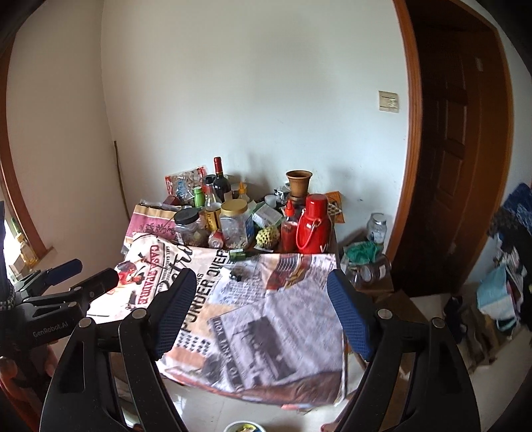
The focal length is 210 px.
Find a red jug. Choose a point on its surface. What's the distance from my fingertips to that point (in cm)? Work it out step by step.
Where the fingertips would meet: pixel (261, 276), depth ~ 12.9 cm
Red jug: pixel (313, 233), depth ~ 55.7 cm
Forward = object depth - fingertip depth = 55.7 - 12.9 = 42.8 cm
Right of the fingertips ~ 14.6 cm
Down from the fingertips ~ 0.1 cm
Distance = sqrt(forward**2 + right**2 + down**2) = sqrt(42.8**2 + 14.6**2 + 0.1**2) = 45.2 cm
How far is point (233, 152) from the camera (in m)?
0.863
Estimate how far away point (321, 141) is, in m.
0.763
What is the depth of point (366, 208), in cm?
86.7
